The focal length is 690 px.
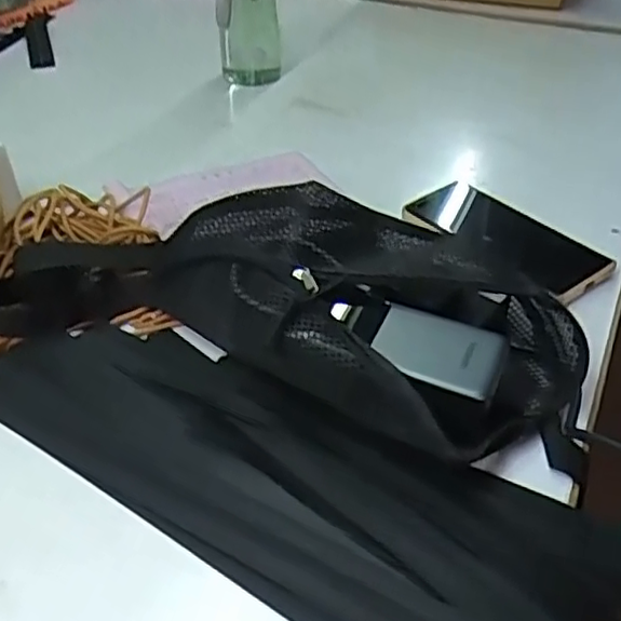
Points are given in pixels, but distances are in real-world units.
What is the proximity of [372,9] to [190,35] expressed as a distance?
1.038ft

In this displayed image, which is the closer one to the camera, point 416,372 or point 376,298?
point 416,372

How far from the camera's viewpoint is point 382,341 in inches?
15.59

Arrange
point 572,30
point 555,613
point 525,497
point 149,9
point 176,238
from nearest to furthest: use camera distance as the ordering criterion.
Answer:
1. point 555,613
2. point 525,497
3. point 176,238
4. point 572,30
5. point 149,9

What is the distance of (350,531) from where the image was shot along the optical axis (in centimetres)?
35.5

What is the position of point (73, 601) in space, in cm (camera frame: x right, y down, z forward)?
(-11.5, 14.1, 33.5)

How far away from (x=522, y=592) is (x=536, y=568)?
0.051 feet

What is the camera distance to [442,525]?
1.175 ft

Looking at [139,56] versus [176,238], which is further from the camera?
[139,56]

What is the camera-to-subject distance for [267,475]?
0.374 m

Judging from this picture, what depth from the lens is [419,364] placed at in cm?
38.9

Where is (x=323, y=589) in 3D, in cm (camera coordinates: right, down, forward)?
(0.6, 13.5, 33.4)

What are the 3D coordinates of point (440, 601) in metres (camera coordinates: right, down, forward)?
(0.061, 0.138, 0.327)

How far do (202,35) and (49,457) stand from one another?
0.947 metres

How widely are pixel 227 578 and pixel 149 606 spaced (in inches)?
1.54

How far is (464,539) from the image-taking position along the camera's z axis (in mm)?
351

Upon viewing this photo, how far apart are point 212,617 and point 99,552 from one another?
7.0cm

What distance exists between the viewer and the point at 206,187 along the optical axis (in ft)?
2.018

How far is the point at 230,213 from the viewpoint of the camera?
1.656ft

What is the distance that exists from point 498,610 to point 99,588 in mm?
193

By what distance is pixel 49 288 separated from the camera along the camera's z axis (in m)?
0.469

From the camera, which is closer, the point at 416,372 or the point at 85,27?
the point at 416,372

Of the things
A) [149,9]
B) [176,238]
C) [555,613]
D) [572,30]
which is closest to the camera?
[555,613]
